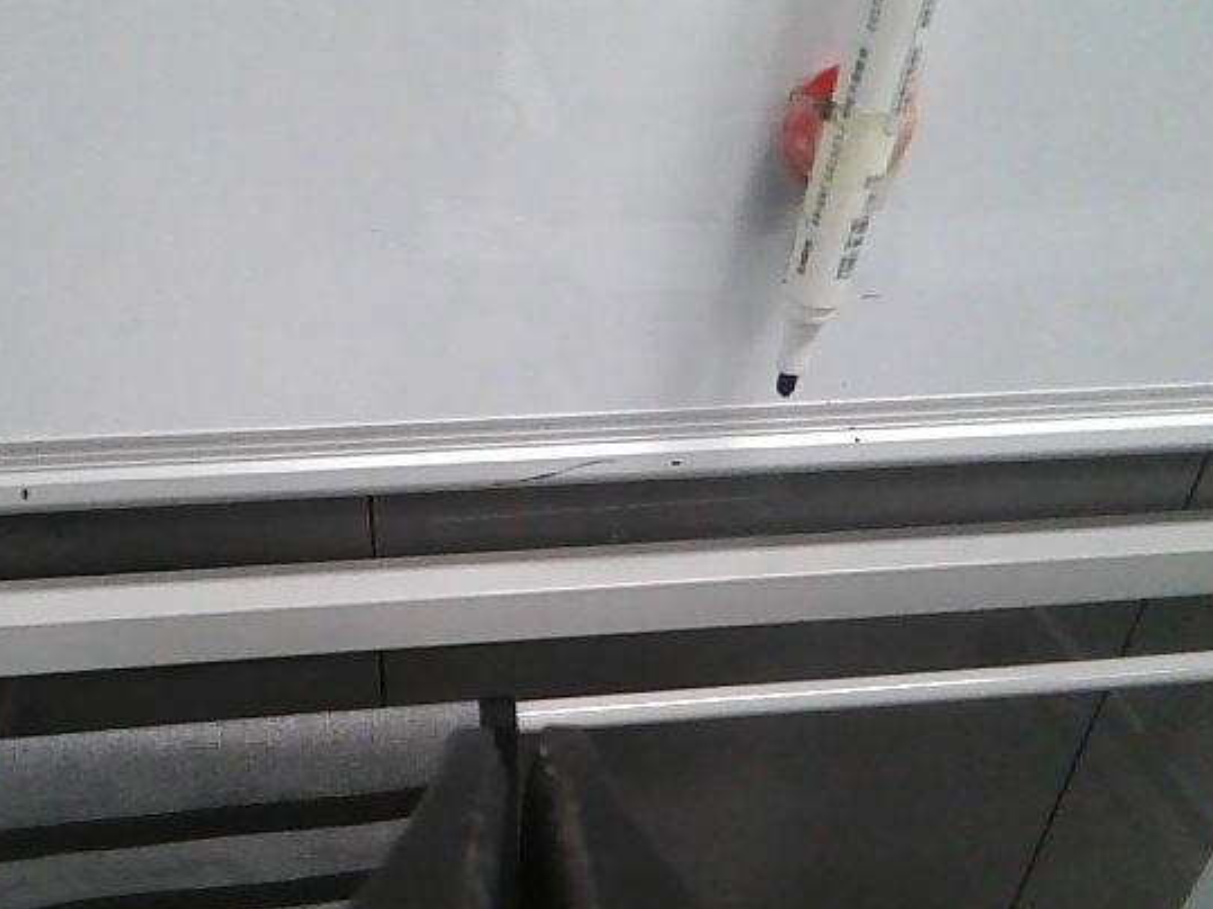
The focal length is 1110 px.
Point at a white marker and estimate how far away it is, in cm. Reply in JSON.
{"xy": [858, 154], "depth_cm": 23.1}
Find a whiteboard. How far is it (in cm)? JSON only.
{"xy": [113, 217], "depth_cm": 24.6}
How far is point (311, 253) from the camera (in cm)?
25.6
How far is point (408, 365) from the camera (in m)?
0.275
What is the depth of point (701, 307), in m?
0.276
